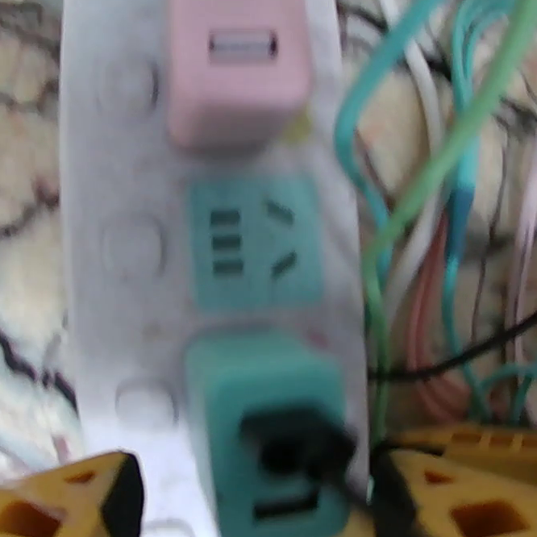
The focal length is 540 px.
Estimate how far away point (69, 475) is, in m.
0.077
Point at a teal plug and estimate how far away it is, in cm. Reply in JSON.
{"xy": [268, 451], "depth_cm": 7.7}
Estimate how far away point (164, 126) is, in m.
0.134
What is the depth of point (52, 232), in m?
0.157
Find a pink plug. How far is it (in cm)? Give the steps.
Position in the image: (235, 47)
Edge pixels: (169, 36), (308, 35)
Apparent size = √((308 - 169)² + (36 - 35)²) = 139 px
Physical size ≈ 2.5 cm
Depth = focal length · physical size / apparent size = 540 · 2.5 / 139 = 9.7 cm
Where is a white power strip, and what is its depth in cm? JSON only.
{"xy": [114, 136], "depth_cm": 13.2}
